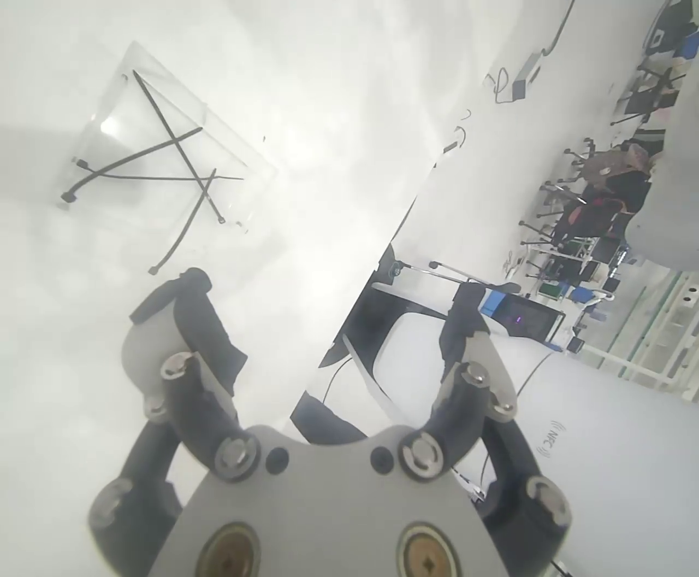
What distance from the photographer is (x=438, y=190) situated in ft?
5.445

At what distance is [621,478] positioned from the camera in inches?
8.80

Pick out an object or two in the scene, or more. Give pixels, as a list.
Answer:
- black zip ties (175, 140)
- clear tray (229, 148)

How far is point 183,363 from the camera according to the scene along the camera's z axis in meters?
0.073

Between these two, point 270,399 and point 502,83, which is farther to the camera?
point 502,83

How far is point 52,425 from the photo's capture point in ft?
0.617

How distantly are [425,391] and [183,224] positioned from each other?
0.364m

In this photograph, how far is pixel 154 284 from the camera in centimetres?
19.8

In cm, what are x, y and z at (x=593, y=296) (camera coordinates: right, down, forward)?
(460.9, 19.0, 435.6)

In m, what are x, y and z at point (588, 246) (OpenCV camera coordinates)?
(3.426, -0.538, 3.308)

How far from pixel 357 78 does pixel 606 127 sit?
580.5cm

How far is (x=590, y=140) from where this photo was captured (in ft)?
11.044

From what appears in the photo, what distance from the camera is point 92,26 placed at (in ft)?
0.439

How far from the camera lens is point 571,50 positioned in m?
2.067

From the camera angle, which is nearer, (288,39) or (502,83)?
(288,39)

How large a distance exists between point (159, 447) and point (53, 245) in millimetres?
170

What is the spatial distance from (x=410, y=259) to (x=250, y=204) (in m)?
1.655

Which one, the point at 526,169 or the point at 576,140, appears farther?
the point at 576,140
